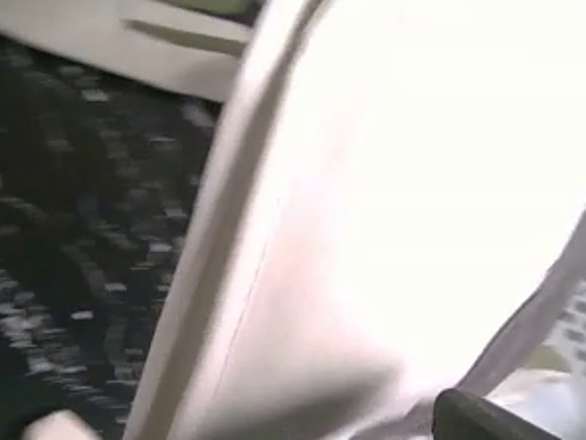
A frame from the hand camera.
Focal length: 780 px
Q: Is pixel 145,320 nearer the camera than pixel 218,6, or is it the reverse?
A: Pixel 145,320.
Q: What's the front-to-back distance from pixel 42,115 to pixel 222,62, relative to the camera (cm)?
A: 7.3 centimetres.
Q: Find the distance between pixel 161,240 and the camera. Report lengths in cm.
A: 45.1 centimetres.
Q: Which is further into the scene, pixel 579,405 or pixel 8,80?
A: Pixel 579,405.
